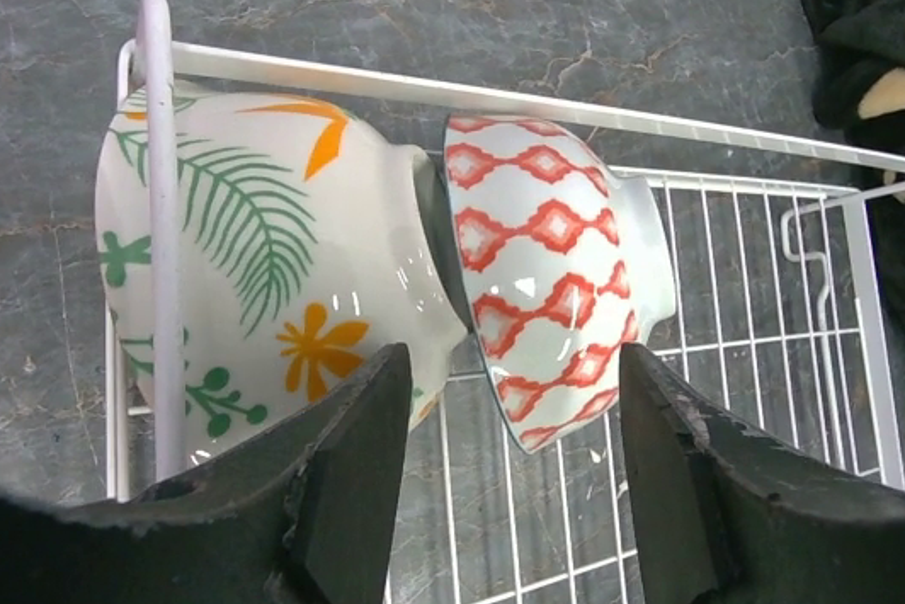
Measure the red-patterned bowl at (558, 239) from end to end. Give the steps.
True span ~ 9.2 cm
Edge pixels: (533, 120), (597, 416)
Span in the image = sqrt((597 - 533)**2 + (416 - 120)**2) = 303 px
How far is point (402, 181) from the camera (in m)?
0.155
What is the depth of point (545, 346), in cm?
18.0
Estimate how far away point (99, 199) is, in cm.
13.1
